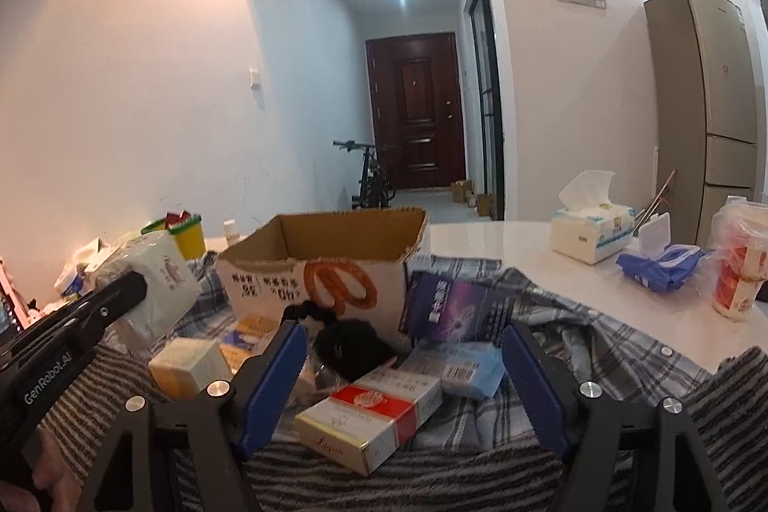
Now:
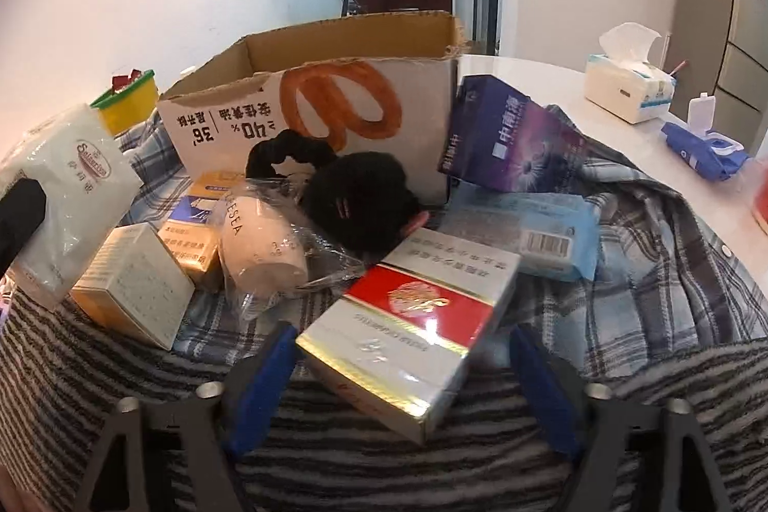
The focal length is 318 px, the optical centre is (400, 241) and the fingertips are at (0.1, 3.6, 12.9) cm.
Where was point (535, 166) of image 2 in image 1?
[464, 323]
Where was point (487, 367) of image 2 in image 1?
[419, 445]
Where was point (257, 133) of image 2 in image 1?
[288, 297]
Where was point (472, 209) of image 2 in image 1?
[421, 353]
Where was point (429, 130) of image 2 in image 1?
[393, 304]
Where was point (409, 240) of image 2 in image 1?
[372, 372]
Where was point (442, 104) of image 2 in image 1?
[400, 288]
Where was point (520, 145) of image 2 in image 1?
[450, 311]
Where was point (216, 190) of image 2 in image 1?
[257, 330]
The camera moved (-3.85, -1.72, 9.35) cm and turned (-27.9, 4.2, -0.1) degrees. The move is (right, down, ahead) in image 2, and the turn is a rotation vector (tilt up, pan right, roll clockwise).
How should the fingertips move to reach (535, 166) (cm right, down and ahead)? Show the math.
In image 1: (464, 323)
Lens distortion: too large to triangulate
Depth ≈ 15.2 cm
Right of the camera ≈ 7.0 cm
Down from the camera ≈ -3.9 cm
From the fingertips = (right, down, depth) − fingertips = (7.0, -3.9, 15.2) − (0.1, 3.6, 12.9) = (6.9, -7.5, 2.3) cm
Between the fingers? no
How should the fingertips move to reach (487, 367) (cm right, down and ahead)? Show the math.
In image 1: (419, 445)
Lens distortion: too large to triangulate
Depth ≈ 12.1 cm
Right of the camera ≈ 3.6 cm
Down from the camera ≈ 5.3 cm
From the fingertips = (right, down, depth) − fingertips = (3.6, 5.3, 12.1) − (0.1, 3.6, 12.9) = (3.5, 1.7, -0.8) cm
Between the fingers? maybe
